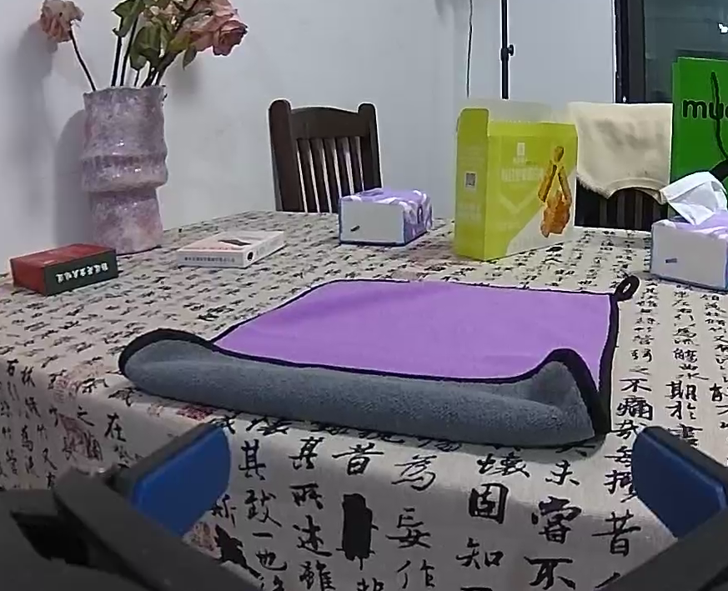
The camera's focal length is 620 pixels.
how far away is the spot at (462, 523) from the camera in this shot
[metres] 0.271 metres.
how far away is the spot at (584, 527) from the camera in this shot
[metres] 0.243 metres.
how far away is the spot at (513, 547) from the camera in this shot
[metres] 0.260 metres.
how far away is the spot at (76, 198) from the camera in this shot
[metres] 0.888 metres.
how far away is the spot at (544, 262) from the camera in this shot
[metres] 0.717 metres.
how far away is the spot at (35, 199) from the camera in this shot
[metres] 0.822 metres.
